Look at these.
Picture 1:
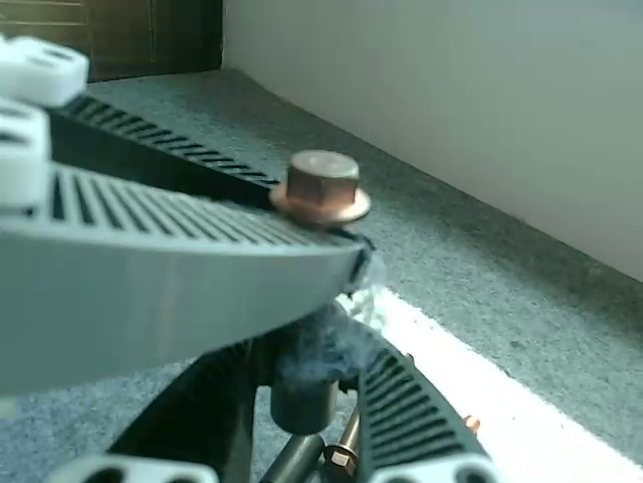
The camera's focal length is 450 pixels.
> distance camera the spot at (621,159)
39.6 cm
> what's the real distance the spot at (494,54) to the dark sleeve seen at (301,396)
42.6 cm
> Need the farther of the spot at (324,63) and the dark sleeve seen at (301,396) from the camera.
The spot at (324,63)
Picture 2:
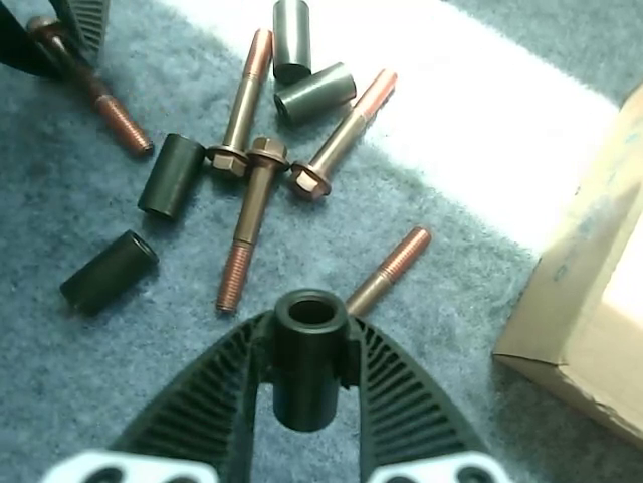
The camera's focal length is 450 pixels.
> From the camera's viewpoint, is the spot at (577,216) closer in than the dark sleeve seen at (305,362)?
No
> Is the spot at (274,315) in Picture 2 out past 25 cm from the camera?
No
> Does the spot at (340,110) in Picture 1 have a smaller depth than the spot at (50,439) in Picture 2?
No
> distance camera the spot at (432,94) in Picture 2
21.7 cm
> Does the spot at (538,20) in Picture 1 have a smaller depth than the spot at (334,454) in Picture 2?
No
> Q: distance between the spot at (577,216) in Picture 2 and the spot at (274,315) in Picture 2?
14.4 cm
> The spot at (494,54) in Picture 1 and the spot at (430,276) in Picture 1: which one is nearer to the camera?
The spot at (430,276) in Picture 1
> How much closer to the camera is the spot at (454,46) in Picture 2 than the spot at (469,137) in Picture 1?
26.4 cm
